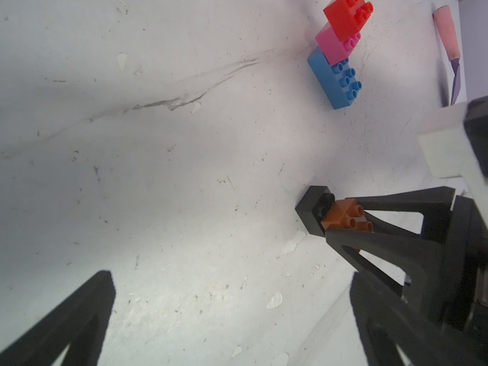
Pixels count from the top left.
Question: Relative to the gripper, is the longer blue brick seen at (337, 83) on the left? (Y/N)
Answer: N

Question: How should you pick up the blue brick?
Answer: Grip it gently by its sides

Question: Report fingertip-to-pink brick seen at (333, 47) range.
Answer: 0.215 m

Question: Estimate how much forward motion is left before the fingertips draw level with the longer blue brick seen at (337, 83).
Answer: 0.190 m

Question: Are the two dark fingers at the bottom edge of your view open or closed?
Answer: Open

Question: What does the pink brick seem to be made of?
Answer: It seems to be made of hard plastic.

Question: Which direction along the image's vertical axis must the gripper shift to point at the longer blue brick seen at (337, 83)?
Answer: up

